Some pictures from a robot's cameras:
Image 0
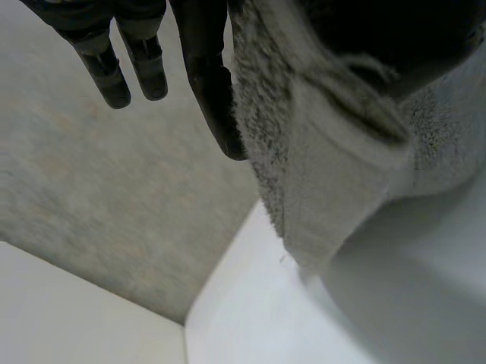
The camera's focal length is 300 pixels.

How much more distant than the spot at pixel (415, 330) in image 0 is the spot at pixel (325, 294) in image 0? The spot at pixel (325, 294) in image 0 is 10.1 cm farther back.
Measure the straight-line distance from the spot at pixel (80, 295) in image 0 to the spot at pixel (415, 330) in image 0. About 57.8 cm.
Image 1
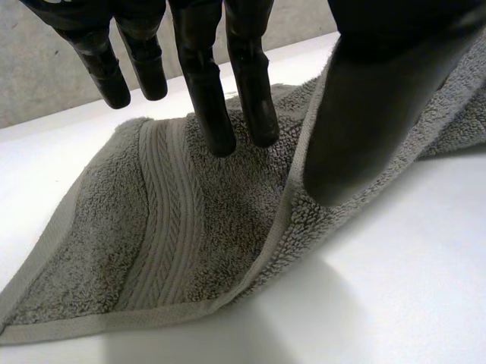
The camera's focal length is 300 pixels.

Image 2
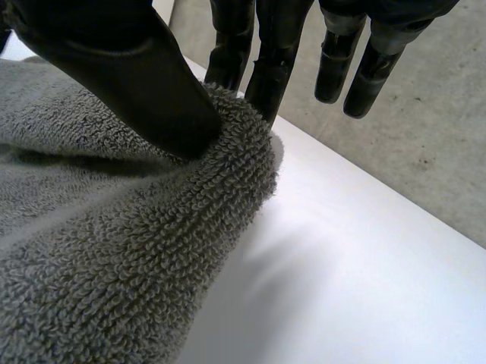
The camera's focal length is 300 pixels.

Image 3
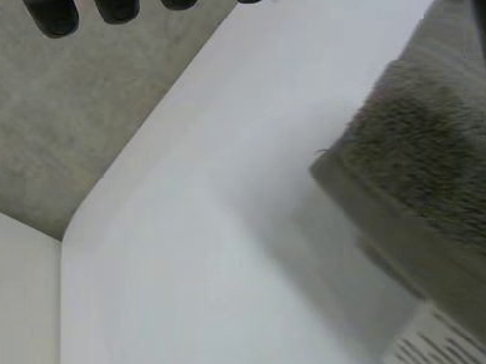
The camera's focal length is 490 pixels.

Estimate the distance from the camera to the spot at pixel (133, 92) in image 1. Its depth is about 59.3 cm.
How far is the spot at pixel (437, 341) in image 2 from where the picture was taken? About 30.9 cm.
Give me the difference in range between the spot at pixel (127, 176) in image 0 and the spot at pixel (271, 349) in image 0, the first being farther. About 27.5 cm.
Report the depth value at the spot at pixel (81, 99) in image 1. It's roughly 58.4 cm from the lens.
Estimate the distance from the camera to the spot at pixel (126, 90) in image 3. About 58.9 cm from the camera.
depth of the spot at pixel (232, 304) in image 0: About 51.9 cm from the camera.
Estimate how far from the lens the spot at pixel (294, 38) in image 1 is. Maybe 74.6 cm.
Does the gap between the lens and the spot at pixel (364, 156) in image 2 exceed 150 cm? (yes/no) No.
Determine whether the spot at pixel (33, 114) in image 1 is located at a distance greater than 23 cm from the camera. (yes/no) Yes.
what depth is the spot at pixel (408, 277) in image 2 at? Looks like 37.7 cm.
